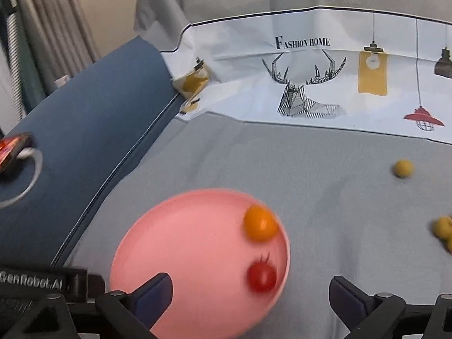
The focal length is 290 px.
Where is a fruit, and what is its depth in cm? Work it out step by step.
Location: (259, 221)
Opposite edges: (250, 207), (267, 240)
Size in the image = sqrt((267 - 250)**2 + (240 - 207)**2) = 37 px
Actual size ~ 4.3 cm
Distance = focal length * actual size / size in the image = 290 * 4.3 / 37 = 33.7 cm
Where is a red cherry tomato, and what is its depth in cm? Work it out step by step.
Location: (261, 273)
Opposite edges: (254, 262), (269, 290)
Size in the image = sqrt((269 - 254)**2 + (290 - 262)**2) = 32 px
Actual size ~ 3.2 cm
Distance = focal length * actual size / size in the image = 290 * 3.2 / 32 = 29.0 cm
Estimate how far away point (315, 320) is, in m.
0.261
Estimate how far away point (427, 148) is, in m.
0.398
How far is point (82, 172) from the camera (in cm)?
35.4
